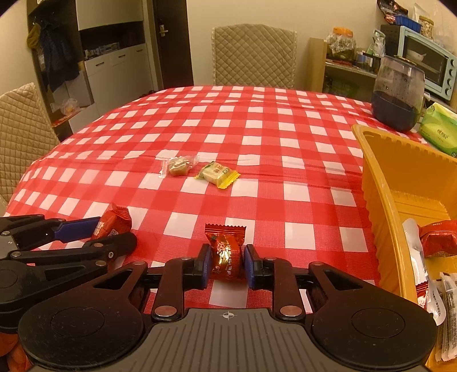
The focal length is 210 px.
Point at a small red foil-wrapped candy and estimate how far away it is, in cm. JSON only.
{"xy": [226, 239], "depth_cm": 14.0}
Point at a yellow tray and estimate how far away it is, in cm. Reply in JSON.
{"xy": [408, 180], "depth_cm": 19.8}
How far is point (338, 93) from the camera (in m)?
1.060
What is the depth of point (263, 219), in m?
0.196
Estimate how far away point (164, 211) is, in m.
0.208
